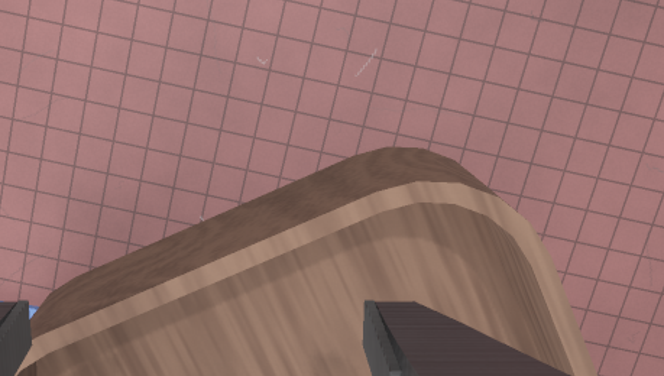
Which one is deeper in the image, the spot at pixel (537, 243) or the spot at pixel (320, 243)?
the spot at pixel (320, 243)
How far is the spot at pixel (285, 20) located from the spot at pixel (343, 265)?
8.9 centimetres
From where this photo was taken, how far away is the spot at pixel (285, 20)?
24.7 centimetres
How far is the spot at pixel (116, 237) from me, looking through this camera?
26.1 centimetres
